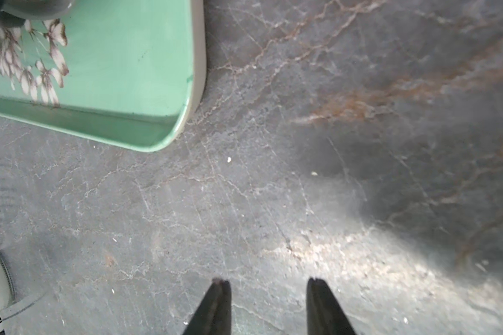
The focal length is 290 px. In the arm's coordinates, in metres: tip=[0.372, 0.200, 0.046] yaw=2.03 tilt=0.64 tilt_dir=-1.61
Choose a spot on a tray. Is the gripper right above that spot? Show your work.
Tray: pixel (134, 62)
Where the gripper would land: (316, 241)
Gap right in the picture ≈ -0.115 m
Gap up in the picture ≈ 0.074 m
Picture right, in the arm's axes = (cos(yaw), sin(yaw)) = (cos(2.03), sin(2.03)) = (-0.443, 0.896)
Picture up, in the arm's axes = (-sin(yaw), cos(yaw)) = (-0.896, -0.443)
Move = gap right × picture right + gap up × picture up = -0.115 × (-0.443, 0.896) + 0.074 × (-0.896, -0.443) = (-0.015, -0.136) m
Goal = tip + move = (0.372, 0.200) + (-0.015, -0.136) = (0.357, 0.064) m
Distance to move = √((-0.015)² + (-0.136)²) = 0.137 m
Lined up (within 0.02 m)? 0.137 ≥ 0.02, so no
